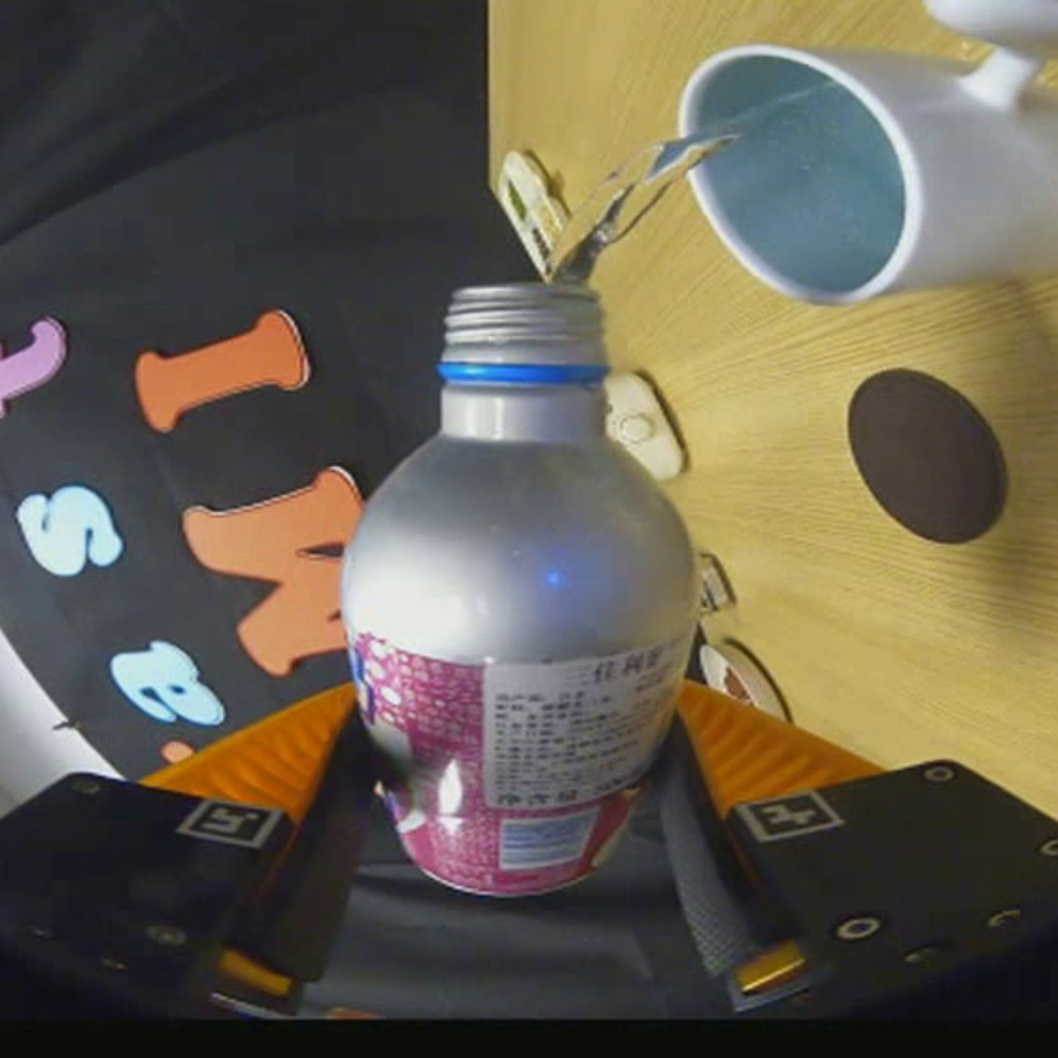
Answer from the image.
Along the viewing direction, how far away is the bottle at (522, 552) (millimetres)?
The camera is 85 millimeters from the bottle at (522, 552).
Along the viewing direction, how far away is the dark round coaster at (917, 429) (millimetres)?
The camera is 184 millimeters from the dark round coaster at (917, 429).
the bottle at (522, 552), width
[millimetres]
Just about 57 millimeters.
